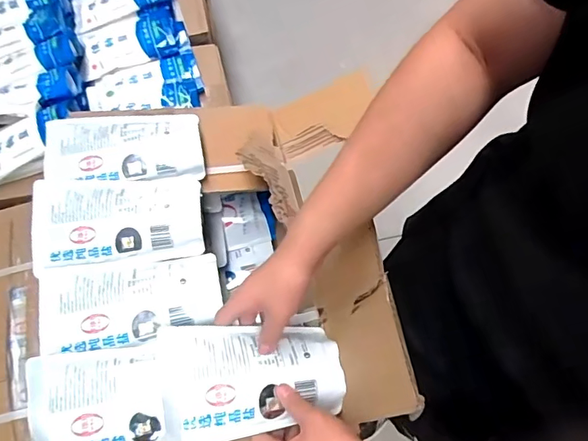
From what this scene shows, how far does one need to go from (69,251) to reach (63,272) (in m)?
0.025

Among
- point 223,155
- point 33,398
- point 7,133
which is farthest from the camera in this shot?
point 7,133

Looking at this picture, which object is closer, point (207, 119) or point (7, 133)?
point (207, 119)

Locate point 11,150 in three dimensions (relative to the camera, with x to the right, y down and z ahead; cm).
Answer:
(-47.6, -11.7, 79.8)

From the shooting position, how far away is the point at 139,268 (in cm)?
57.0

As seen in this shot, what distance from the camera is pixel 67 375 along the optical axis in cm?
49.2

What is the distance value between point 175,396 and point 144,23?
2.447 ft

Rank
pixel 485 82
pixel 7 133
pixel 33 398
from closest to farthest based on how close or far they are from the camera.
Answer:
1. pixel 485 82
2. pixel 33 398
3. pixel 7 133

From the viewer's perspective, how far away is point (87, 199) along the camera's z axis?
575 mm

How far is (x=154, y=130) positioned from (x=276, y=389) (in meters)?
0.356

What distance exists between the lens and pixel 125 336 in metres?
0.522

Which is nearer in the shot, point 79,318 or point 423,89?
point 423,89

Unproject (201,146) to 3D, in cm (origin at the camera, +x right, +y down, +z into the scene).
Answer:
(-12.5, -10.0, 64.0)

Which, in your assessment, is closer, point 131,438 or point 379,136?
point 379,136

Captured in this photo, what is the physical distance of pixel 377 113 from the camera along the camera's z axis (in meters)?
0.400

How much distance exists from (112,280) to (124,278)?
13mm

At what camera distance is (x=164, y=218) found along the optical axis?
56.8 cm

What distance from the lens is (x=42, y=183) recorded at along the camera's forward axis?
58.6cm

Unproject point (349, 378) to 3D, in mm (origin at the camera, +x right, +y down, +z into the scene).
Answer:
(62, 176, 527)

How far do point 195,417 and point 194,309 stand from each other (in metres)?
0.115

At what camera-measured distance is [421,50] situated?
0.390m

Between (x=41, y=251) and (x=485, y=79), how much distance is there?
50.7cm

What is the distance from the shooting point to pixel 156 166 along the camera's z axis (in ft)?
1.991
